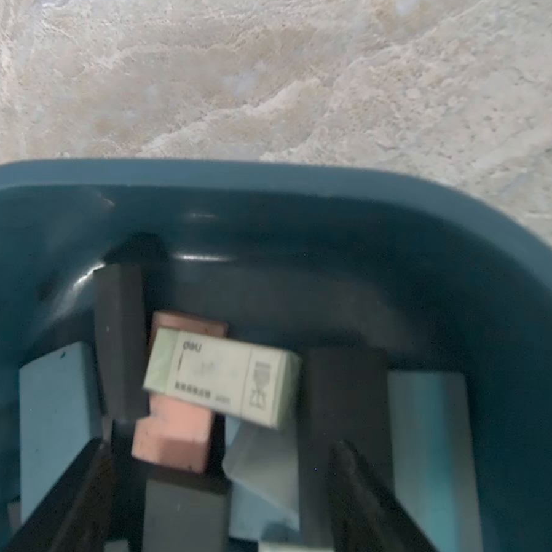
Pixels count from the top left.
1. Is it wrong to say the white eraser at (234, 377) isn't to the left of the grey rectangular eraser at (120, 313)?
No.
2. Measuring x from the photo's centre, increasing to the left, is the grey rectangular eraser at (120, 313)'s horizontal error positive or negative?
Positive.
